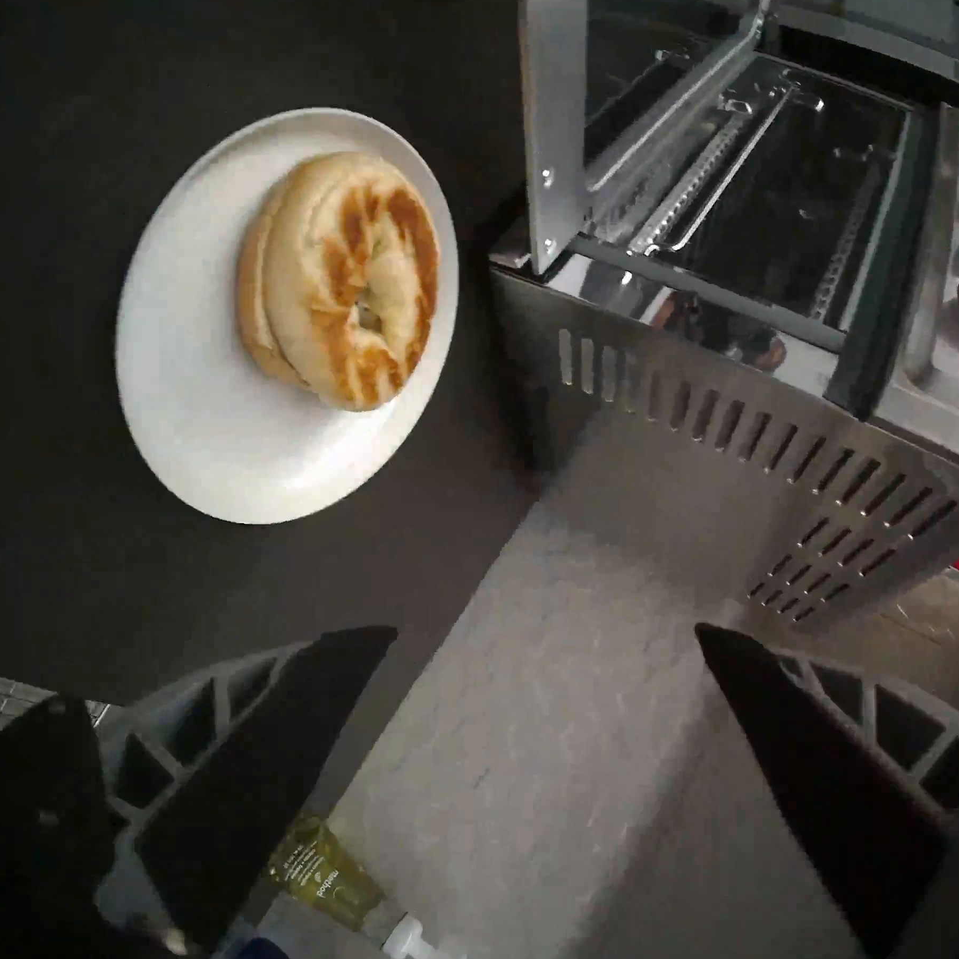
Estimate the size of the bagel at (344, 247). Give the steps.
True span ≈ 9.6 cm
Edge pixels: (312, 392), (366, 152)
Span in the image = √((366 - 312)² + (392 - 152)²) = 246 px
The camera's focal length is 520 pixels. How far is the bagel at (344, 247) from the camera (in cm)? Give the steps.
Depth = focal length × true span / span in the image = 520 × 9.6 / 246 = 20.3 cm
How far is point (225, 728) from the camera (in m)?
0.069
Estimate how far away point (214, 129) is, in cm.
15.2
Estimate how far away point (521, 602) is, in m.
0.591
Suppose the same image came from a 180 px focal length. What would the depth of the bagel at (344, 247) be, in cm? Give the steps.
Depth = focal length × true span / span in the image = 180 × 9.6 / 246 = 7.0 cm
